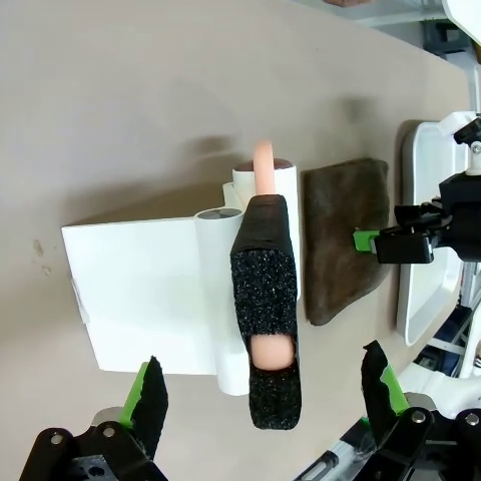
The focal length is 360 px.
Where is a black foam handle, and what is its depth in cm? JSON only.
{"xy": [265, 301], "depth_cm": 11.9}
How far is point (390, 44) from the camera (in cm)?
40.9
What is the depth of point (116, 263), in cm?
20.5
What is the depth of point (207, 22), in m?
0.238
